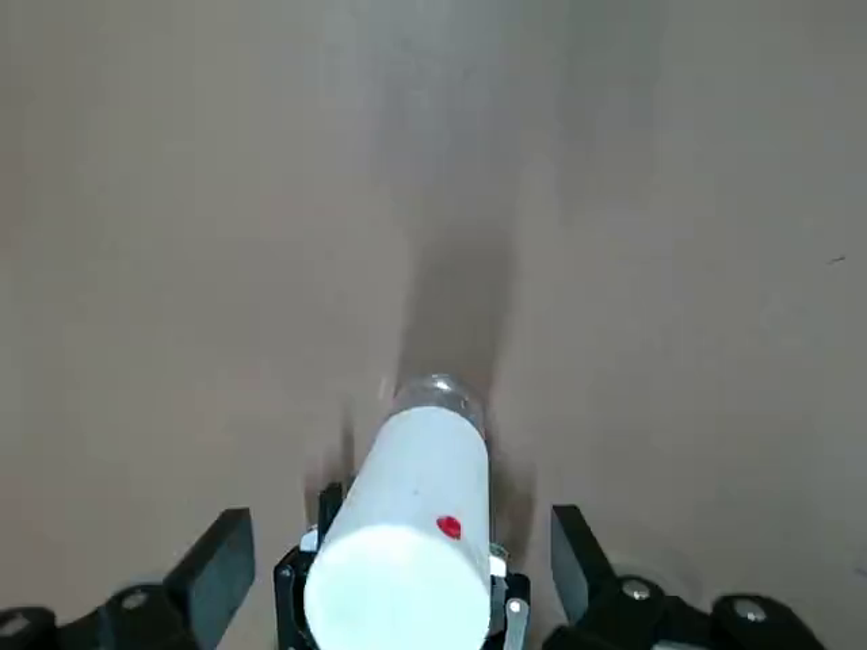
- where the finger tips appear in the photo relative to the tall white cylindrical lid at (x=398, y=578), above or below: above
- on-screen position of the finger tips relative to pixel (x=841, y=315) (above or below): below
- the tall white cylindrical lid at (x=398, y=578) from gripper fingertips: 2.3 cm
